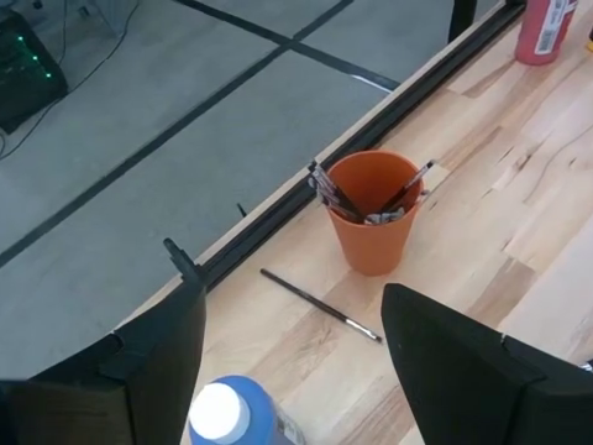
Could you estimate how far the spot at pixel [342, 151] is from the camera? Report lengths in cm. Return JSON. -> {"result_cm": 49.7}
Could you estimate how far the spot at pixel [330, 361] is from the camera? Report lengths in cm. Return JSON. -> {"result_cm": 36.5}
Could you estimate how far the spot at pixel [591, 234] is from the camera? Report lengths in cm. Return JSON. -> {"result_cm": 39.6}
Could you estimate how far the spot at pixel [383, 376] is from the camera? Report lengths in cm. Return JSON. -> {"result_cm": 35.1}
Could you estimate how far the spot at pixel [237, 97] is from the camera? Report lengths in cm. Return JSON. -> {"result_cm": 207.1}
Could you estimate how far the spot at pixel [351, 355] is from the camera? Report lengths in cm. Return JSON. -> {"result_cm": 36.6}
